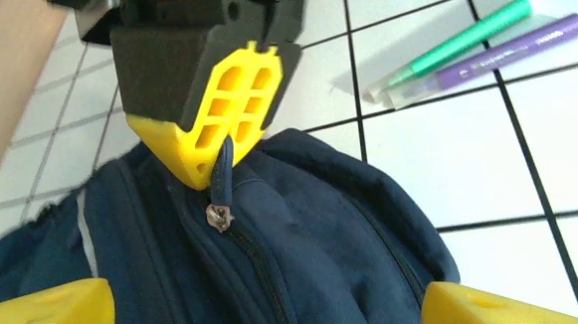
**Question:** Give the pixel coordinates of the green pen.
**Answer:** (462, 36)

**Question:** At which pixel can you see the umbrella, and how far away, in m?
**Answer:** The camera can't see the umbrella from here.

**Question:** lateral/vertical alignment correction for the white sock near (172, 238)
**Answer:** I can't tell, because I don't see any white sock.

